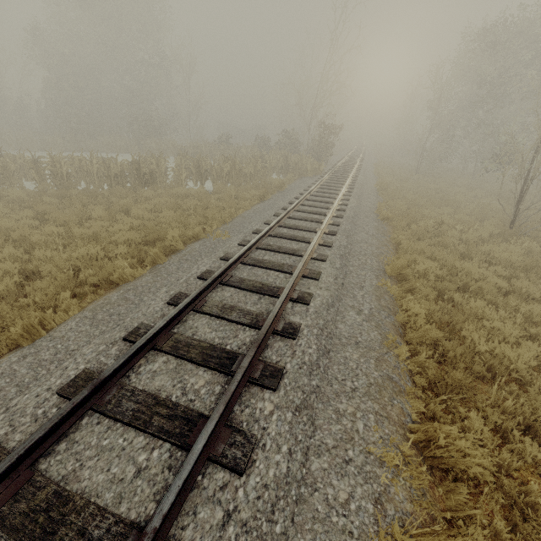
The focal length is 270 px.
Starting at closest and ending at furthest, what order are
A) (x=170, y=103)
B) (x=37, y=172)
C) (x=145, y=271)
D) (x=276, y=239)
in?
(x=145, y=271) < (x=276, y=239) < (x=37, y=172) < (x=170, y=103)

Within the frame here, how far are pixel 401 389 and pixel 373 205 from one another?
434 inches

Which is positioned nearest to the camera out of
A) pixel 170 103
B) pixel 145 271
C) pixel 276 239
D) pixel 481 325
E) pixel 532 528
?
pixel 532 528

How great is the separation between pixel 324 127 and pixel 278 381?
82.5 ft

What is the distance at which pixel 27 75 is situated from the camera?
3306 cm

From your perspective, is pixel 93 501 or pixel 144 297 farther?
pixel 144 297

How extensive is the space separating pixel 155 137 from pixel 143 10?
499 inches

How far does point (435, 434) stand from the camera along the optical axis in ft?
10.8

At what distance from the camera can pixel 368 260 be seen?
24.9ft

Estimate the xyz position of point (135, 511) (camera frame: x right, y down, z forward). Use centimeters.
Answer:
(-119, 213, 239)

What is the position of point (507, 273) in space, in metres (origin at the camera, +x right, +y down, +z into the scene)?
(6.95, 0.09, 7.93)

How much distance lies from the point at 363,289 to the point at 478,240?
708 cm

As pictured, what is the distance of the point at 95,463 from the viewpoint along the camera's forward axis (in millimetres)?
2705

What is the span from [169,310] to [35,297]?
3176mm

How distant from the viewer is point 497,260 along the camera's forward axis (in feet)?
28.2

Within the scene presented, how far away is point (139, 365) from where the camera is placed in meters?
3.79

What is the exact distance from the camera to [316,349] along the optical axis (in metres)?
4.32

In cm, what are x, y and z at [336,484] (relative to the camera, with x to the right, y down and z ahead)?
(68, 221, 279)

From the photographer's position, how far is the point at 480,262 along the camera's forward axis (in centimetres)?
841

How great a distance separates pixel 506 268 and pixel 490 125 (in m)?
20.7

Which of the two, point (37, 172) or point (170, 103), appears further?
point (170, 103)

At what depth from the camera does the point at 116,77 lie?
3341cm

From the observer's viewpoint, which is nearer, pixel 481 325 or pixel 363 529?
pixel 363 529
